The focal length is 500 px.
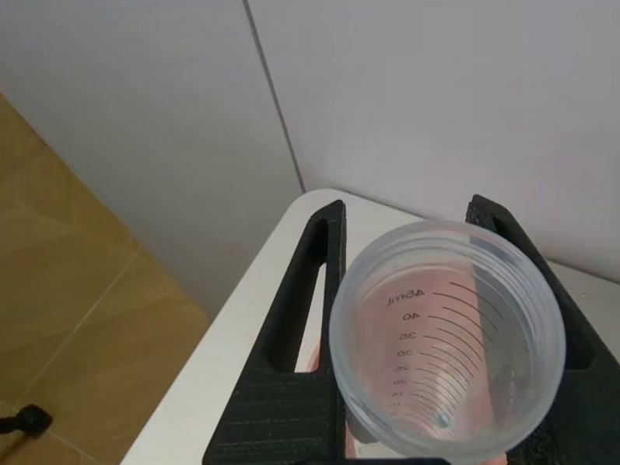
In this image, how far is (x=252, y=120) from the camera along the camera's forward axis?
0.39m

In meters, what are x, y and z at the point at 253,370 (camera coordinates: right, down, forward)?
(-0.009, 0.022, 0.081)

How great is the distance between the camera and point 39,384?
125.3 cm

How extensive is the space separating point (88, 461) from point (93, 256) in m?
0.53

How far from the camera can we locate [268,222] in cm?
53.8

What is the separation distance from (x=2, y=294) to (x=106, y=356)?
0.40m

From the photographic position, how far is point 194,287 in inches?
38.90

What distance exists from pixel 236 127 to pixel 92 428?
3.311 ft

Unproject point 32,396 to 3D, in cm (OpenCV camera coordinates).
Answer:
(-63.9, 38.1, 124.2)

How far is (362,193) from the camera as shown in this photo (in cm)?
39.5

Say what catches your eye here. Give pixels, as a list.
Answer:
- empty test tube [447,339]

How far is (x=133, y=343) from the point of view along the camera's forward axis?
4.116 ft

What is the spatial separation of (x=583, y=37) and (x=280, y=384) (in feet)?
0.66

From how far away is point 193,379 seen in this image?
35.7cm

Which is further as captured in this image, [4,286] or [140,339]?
[4,286]

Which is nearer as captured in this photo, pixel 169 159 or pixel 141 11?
pixel 141 11

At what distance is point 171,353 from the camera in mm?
1220
